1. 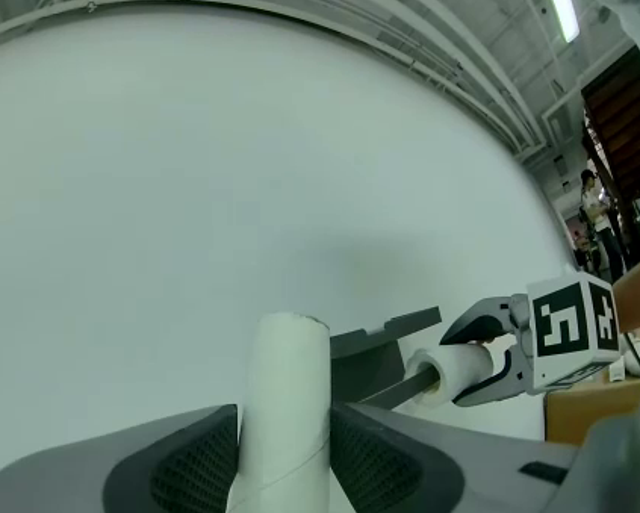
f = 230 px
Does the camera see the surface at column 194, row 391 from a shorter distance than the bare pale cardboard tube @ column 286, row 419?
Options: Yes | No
No
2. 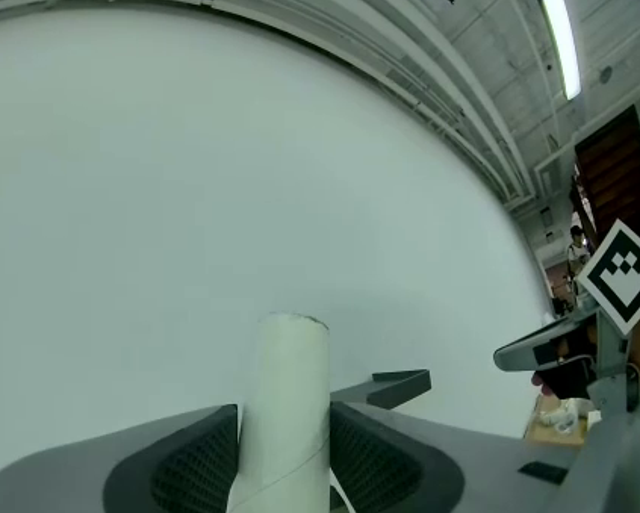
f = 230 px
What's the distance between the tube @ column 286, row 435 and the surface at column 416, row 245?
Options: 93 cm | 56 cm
56 cm
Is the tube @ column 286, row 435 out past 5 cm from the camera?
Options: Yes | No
Yes
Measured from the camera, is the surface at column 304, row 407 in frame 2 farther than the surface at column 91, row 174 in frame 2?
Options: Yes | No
No
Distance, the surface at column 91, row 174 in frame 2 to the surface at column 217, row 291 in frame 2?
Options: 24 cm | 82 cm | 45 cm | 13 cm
24 cm
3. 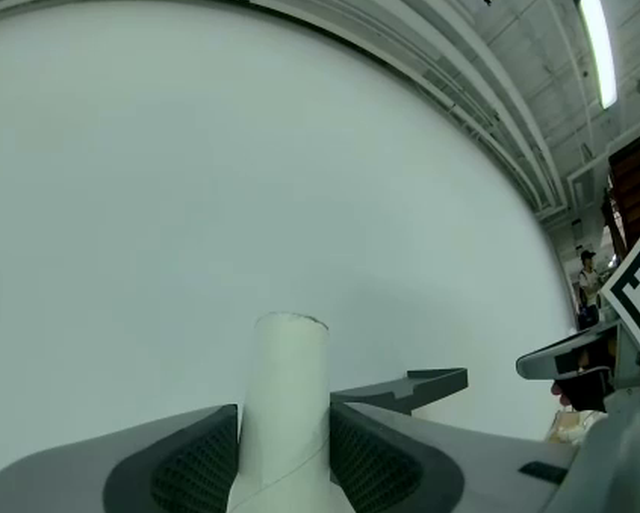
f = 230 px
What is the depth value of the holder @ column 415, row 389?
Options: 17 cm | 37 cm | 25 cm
17 cm
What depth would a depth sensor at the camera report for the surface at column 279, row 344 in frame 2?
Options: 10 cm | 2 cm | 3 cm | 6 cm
10 cm
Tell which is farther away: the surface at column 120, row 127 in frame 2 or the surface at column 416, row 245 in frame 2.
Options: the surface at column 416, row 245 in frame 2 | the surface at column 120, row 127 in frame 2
the surface at column 416, row 245 in frame 2
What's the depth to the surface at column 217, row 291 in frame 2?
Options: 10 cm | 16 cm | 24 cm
24 cm
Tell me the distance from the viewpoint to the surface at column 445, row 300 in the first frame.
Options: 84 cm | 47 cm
47 cm
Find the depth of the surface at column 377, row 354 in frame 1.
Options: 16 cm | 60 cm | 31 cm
31 cm
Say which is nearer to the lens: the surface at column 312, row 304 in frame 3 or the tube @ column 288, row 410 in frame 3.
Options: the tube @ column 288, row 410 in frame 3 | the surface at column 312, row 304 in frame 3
the tube @ column 288, row 410 in frame 3
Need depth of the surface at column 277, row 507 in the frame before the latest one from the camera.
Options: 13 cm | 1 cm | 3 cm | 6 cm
6 cm
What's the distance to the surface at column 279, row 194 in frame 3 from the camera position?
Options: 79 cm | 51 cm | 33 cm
33 cm
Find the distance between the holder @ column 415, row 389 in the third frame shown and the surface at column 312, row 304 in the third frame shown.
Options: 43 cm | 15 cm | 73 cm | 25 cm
15 cm
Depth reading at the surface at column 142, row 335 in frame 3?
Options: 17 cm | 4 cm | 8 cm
17 cm
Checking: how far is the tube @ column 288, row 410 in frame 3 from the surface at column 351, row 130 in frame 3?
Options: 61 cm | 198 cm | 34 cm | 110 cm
61 cm
